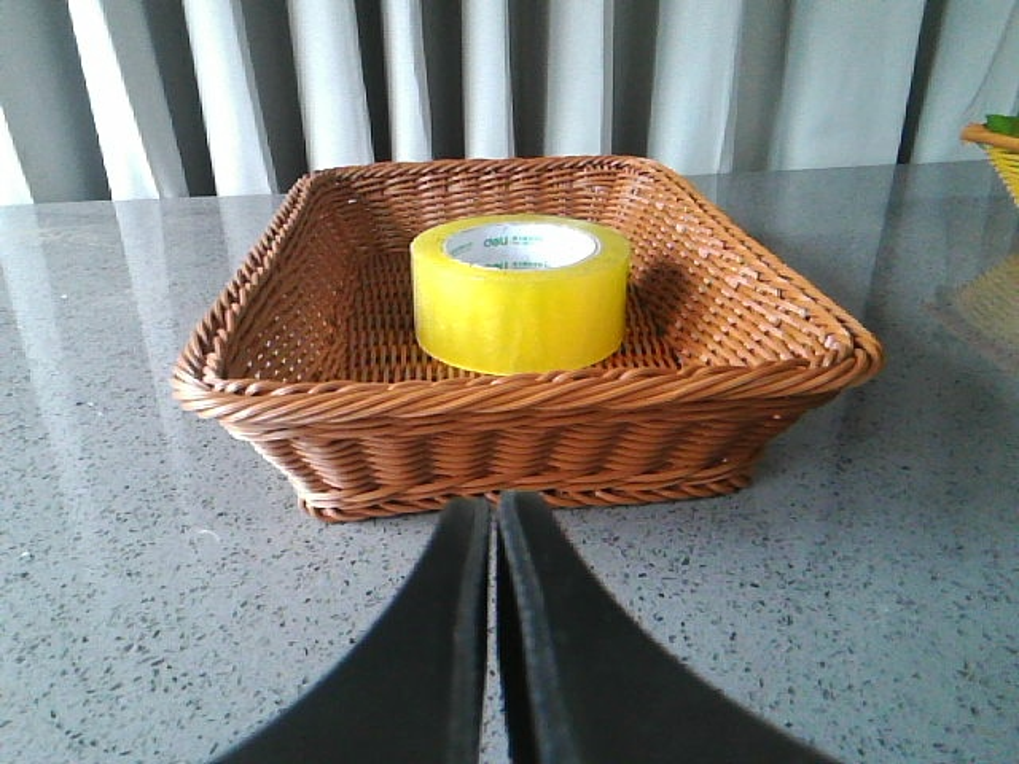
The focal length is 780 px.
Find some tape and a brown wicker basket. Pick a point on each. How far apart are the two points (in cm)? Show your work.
Tape: pixel (518, 293), depth ≈ 34.3 cm
Brown wicker basket: pixel (306, 362), depth ≈ 35.7 cm
Gap in the image plane ≈ 10.1 cm
Depth gap = 35.7 - 34.3 = 1.4 cm
Straight-line distance = √(gap in the image plane² + depth gap²) = √(10.1² + 1.4²) = 10.2 cm
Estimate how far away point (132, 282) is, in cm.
53.0
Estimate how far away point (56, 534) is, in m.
0.29
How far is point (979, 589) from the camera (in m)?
0.26
